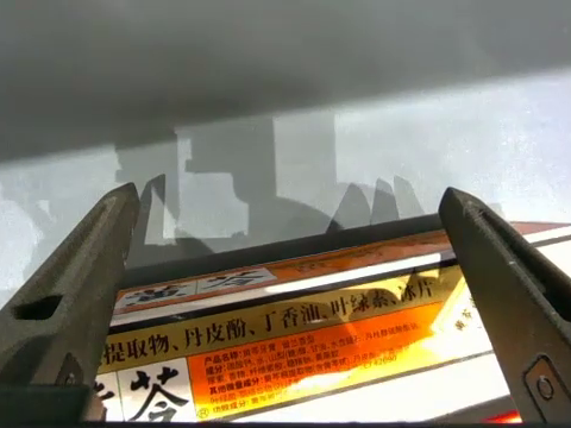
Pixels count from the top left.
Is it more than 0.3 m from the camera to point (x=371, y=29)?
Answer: no
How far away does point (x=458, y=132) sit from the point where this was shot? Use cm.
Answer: about 17.9 cm
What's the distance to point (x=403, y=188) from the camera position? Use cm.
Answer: about 17.1 cm
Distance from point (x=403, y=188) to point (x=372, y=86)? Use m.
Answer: about 0.048 m
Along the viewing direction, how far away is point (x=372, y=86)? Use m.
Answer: about 0.178 m
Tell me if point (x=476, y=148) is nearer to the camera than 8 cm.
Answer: no
